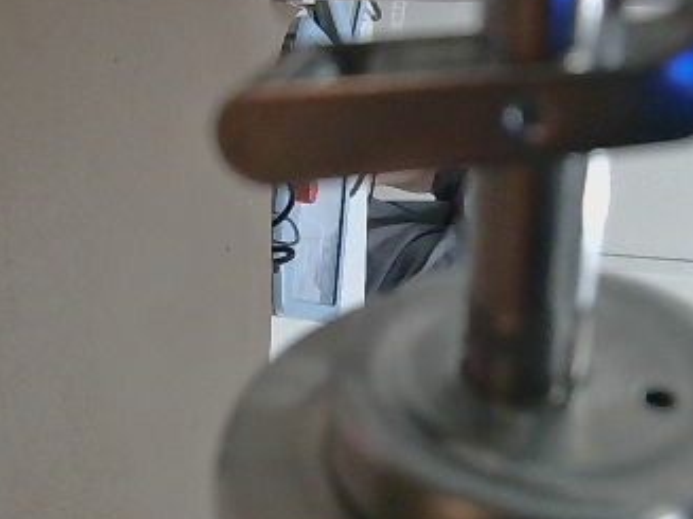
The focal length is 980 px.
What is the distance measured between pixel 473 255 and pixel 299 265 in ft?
2.816

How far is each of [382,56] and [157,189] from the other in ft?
1.230

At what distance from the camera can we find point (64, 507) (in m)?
0.445

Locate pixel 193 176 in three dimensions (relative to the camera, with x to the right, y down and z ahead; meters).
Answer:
(-0.085, -0.046, 0.553)

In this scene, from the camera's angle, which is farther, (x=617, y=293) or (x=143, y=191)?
(x=143, y=191)

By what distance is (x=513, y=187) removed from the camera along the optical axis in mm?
130

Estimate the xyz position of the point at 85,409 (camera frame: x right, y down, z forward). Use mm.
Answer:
(-120, 69, 457)

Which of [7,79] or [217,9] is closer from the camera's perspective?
[7,79]

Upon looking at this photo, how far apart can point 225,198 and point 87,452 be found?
0.640 ft

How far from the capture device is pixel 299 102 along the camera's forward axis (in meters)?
0.140

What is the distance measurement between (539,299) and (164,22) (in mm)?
411

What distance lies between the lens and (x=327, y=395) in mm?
145

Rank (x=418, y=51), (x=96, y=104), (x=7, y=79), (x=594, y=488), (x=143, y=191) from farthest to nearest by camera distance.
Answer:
(x=143, y=191)
(x=96, y=104)
(x=7, y=79)
(x=418, y=51)
(x=594, y=488)

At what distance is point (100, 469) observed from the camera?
1.559ft

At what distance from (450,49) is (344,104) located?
0.019m

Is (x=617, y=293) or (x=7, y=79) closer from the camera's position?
(x=617, y=293)

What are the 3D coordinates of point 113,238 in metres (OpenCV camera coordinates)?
(-0.110, -0.010, 0.469)

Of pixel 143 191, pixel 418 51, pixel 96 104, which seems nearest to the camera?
pixel 418 51

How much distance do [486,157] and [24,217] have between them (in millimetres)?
305

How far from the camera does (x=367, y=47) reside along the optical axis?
0.158m

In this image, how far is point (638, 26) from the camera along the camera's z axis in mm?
128

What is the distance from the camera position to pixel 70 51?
420mm

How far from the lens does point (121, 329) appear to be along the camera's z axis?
1.586 ft
